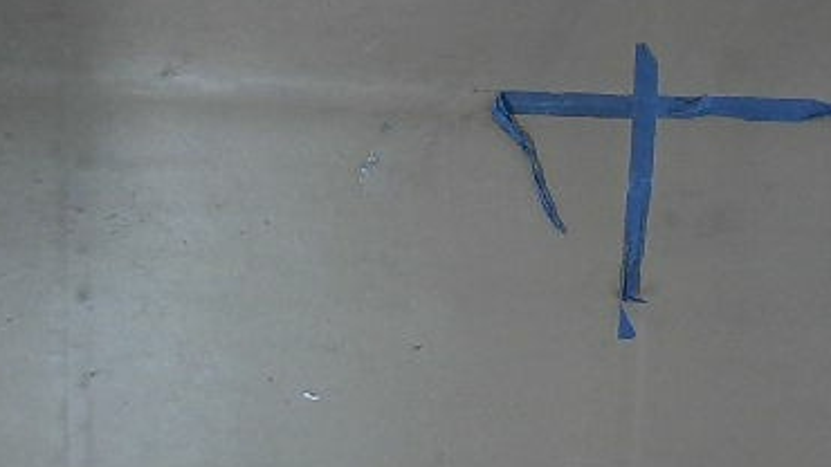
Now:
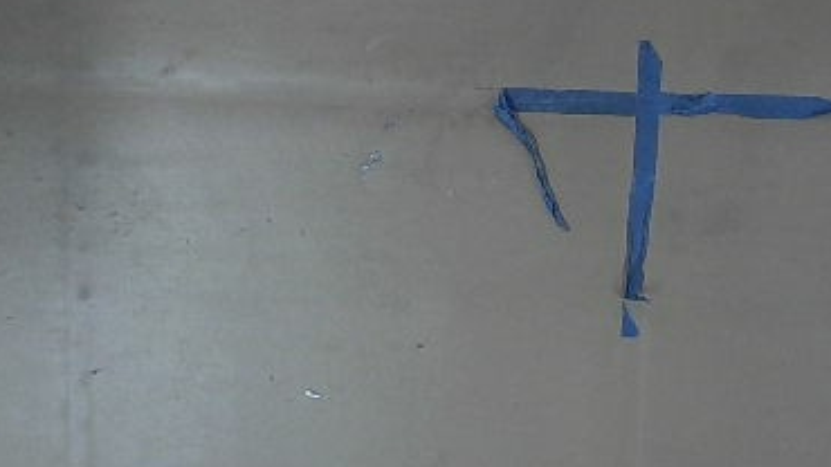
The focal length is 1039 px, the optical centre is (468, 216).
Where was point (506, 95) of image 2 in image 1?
[503, 98]
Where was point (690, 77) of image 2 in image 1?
[687, 79]
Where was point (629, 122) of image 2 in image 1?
[626, 124]
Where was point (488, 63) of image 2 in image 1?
[485, 66]
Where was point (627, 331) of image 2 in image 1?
[624, 332]
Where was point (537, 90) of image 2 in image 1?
[534, 93]
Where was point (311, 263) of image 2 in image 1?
[309, 265]
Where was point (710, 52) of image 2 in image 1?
[707, 55]
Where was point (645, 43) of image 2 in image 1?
[642, 46]
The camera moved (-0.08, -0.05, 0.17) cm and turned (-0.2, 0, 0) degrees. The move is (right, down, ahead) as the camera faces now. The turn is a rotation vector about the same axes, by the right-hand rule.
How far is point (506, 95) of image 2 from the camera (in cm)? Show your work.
In image 1: (503, 98)
Lens distortion: small
Corrected for the turn = (503, 98) rotated by (0.2, 0, 0) degrees = (503, 94)
Shift in x = 503 - 506 = -3 px, too small to triangulate
Depth by eye ≈ 44.6 cm
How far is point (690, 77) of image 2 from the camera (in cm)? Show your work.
In image 1: (687, 79)
Lens distortion: small
Corrected for the turn = (687, 79) rotated by (0.2, 0, 0) degrees = (687, 75)
Shift in x = 687 - 690 = -3 px, too small to triangulate
Depth by eye ≈ 44.2 cm
